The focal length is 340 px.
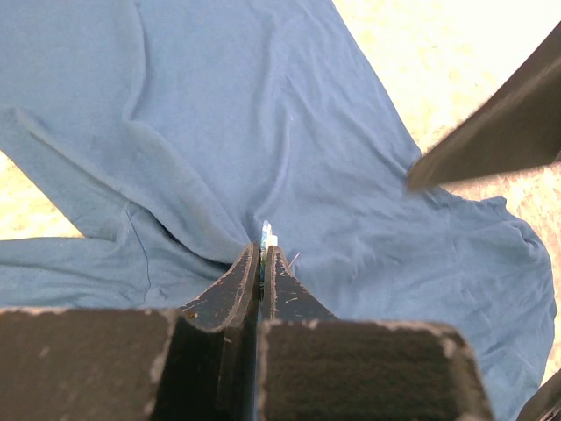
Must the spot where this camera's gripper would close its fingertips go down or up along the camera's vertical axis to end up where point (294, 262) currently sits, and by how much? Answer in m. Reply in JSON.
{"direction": "down", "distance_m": 0.026}

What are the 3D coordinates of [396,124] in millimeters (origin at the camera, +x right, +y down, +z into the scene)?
(152, -114, 442)

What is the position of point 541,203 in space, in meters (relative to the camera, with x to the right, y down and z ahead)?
(0.374, -0.014, 0.484)

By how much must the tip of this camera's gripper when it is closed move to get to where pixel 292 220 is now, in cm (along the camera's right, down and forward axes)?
(1.8, -1.0, 17.7)

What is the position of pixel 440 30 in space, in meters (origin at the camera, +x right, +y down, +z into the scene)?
(0.284, -0.322, 0.599)

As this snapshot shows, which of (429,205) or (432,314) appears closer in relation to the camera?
(432,314)

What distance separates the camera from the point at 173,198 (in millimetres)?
287

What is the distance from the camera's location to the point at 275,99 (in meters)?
0.384

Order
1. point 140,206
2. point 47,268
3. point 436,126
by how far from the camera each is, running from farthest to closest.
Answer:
point 436,126 → point 140,206 → point 47,268

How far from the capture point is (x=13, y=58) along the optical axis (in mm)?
297

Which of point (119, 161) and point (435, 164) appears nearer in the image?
point (435, 164)

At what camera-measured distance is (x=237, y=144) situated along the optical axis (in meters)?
0.341

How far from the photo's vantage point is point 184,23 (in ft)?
1.269

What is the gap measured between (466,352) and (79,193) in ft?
0.970

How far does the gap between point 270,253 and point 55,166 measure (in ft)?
0.753

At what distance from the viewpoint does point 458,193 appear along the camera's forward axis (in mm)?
429

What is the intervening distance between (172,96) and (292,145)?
0.427 ft

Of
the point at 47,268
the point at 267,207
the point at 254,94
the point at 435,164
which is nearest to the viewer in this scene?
the point at 435,164

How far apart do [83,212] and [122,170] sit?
4.6cm

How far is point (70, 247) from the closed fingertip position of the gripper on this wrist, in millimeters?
162

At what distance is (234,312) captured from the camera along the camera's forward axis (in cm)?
7.9

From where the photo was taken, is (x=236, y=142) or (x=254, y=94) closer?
(x=236, y=142)

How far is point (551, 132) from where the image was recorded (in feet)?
0.457

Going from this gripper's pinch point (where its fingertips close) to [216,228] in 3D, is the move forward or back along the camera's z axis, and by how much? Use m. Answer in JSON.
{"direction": "forward", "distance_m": 0.140}

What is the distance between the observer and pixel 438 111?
0.490m

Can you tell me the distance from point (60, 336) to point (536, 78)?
0.512ft

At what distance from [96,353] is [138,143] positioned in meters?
0.301
